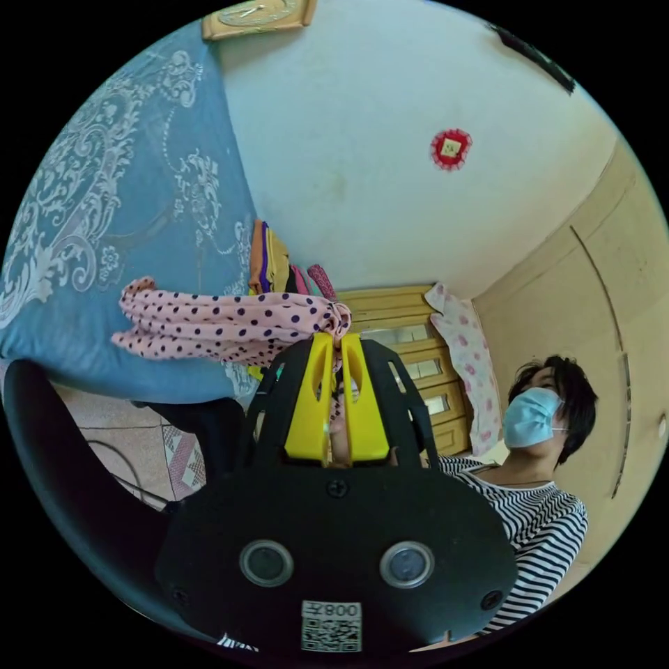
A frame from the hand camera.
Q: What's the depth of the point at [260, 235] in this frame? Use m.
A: 1.047 m
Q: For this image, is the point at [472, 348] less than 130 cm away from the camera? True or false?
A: false
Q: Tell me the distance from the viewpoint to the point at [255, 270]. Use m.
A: 0.991 m
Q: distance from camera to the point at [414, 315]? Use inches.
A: 87.9 in
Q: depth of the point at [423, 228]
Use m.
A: 1.457 m
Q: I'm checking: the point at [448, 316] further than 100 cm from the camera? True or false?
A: true
